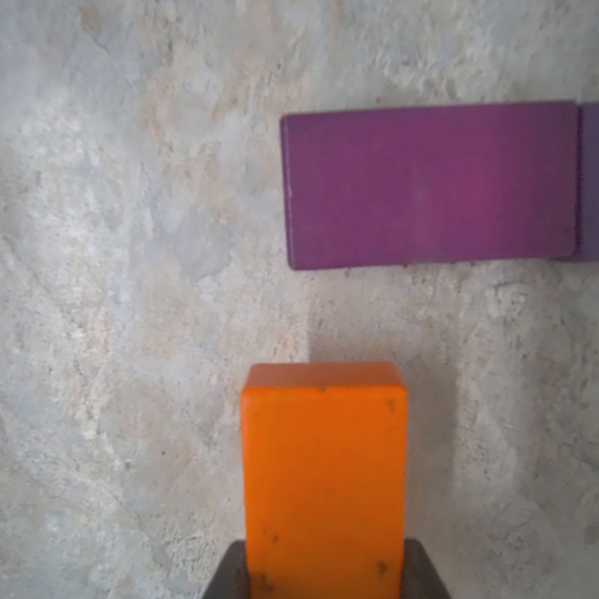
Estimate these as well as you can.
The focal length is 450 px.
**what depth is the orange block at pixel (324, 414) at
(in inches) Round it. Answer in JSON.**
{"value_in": 3}

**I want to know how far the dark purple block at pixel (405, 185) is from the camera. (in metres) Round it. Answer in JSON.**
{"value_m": 0.09}

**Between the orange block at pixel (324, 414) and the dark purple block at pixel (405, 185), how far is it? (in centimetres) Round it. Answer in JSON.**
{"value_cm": 5}

